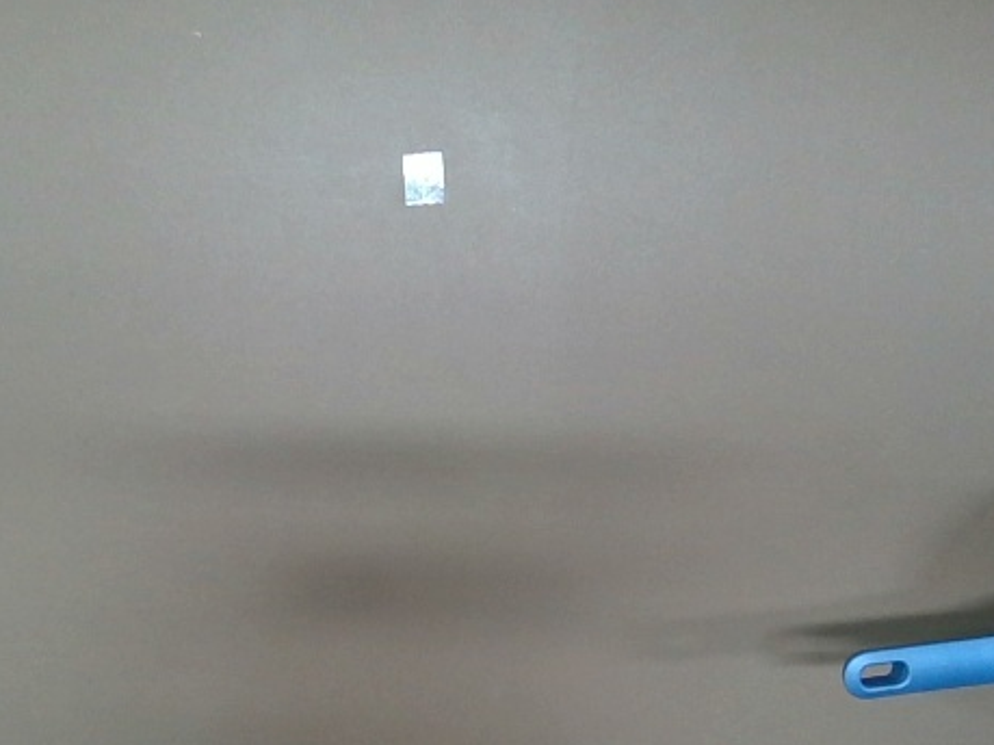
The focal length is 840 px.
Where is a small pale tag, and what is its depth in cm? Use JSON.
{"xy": [423, 180], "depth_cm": 52.2}
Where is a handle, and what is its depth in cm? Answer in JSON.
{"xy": [966, 663], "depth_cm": 48.3}
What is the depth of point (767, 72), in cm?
50.8
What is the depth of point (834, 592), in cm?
57.5
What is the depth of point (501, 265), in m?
0.532
